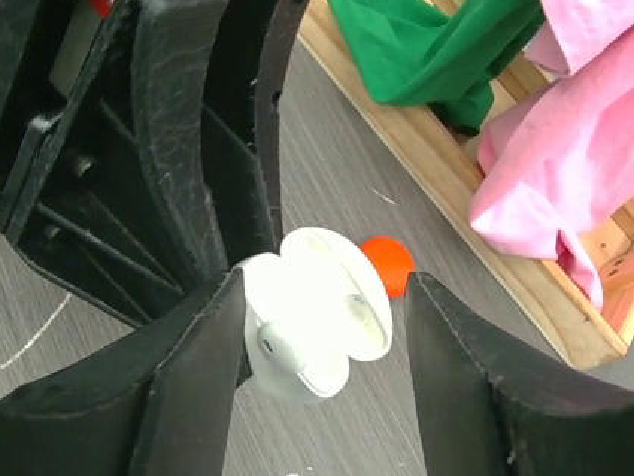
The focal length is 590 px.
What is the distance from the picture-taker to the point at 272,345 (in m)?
0.172

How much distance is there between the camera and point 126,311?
7.13 inches

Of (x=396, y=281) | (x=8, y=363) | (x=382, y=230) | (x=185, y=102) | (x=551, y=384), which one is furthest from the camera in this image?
(x=382, y=230)

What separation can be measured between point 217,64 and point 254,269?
2.37 inches

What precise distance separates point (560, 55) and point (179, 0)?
0.281m

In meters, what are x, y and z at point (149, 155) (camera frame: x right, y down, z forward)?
(-0.039, -0.019, 0.136)

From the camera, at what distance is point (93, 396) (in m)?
0.072

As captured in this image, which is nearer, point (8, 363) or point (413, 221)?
point (8, 363)

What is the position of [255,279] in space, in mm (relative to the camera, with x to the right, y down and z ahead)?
(-18, 12, 173)

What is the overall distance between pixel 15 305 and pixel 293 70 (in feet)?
0.984

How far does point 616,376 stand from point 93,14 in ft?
1.875

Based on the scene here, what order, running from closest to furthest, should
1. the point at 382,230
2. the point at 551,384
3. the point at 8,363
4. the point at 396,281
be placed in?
1. the point at 551,384
2. the point at 8,363
3. the point at 396,281
4. the point at 382,230

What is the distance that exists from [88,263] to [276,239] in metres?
0.058

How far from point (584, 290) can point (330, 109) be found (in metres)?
0.275

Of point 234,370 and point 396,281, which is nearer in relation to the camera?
point 234,370

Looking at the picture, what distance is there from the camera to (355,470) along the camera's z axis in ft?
1.267

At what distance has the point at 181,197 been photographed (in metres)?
0.149

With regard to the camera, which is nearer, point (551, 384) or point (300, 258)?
point (551, 384)

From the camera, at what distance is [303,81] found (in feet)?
1.689

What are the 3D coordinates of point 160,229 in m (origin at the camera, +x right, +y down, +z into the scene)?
(-0.043, -0.003, 0.162)

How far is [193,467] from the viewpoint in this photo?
3.92 inches

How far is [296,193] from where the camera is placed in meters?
0.459

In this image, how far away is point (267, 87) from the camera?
0.171 meters
